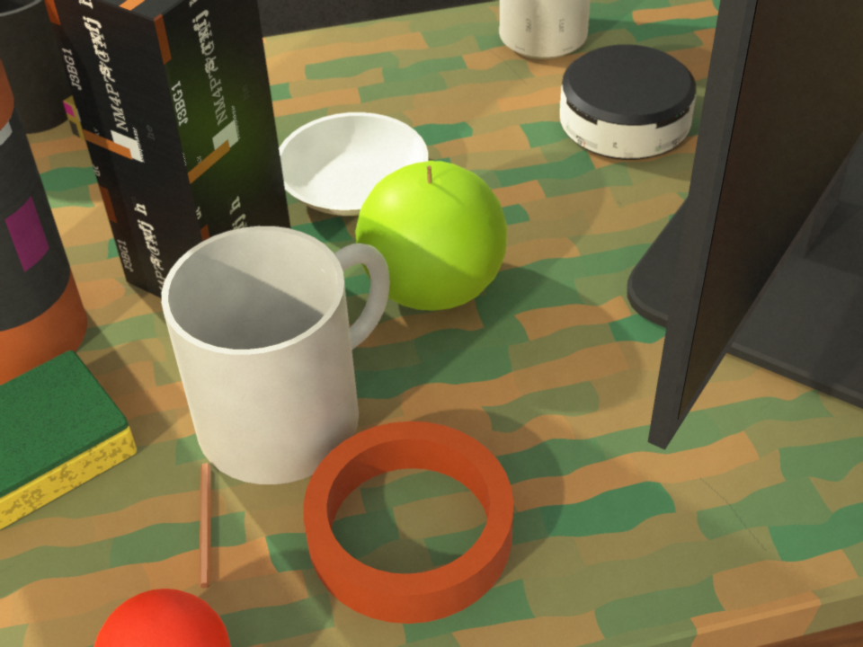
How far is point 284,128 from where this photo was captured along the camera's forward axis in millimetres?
805

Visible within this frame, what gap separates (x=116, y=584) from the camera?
568 mm

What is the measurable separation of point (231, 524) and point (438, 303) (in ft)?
0.528

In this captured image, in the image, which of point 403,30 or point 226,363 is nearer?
point 226,363

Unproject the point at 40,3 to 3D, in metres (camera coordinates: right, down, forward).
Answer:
(-0.239, -0.196, 0.743)

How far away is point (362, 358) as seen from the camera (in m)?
0.662

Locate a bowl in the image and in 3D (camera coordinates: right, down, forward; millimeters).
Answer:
(346,159), at (-54, -104, 774)

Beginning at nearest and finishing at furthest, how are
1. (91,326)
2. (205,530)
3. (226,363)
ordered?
(226,363) < (205,530) < (91,326)

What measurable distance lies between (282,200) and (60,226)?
15.5 centimetres

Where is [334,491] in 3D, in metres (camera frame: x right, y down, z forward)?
(-0.046, 0.080, 0.582)

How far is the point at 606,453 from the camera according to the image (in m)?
0.613

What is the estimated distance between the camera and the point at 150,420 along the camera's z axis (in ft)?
2.087

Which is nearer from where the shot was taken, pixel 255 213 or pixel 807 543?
pixel 807 543

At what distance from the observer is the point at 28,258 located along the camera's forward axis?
61.0cm

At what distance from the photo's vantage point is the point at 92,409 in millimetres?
606

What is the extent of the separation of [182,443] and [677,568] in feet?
0.835

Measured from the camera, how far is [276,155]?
66.2 centimetres

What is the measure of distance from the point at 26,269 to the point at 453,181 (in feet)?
0.732
